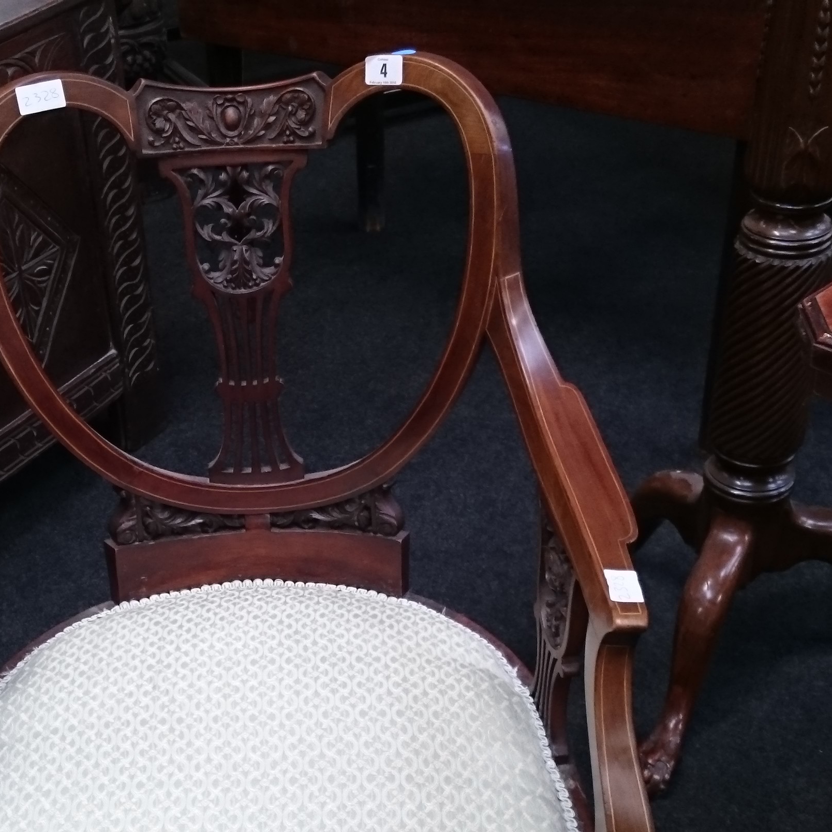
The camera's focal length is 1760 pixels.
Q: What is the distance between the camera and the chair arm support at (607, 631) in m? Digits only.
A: 1.22
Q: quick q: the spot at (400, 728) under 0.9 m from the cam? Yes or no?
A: no
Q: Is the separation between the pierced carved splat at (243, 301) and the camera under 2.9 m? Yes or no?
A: yes
